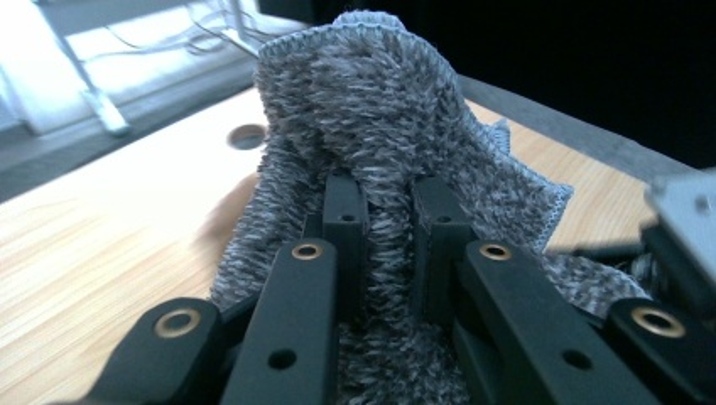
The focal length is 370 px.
From the viewpoint of this photo, the grey cloth at pixel [380, 144] is 10.3 cm away.
From the viewpoint of this photo, the point at [353, 132] is 10.4 cm away.
From the viewpoint of this photo, the point at [51, 314] is 28.1 cm away.
From the viewpoint of this photo, the point at [504, 223] is 12.3 cm away.
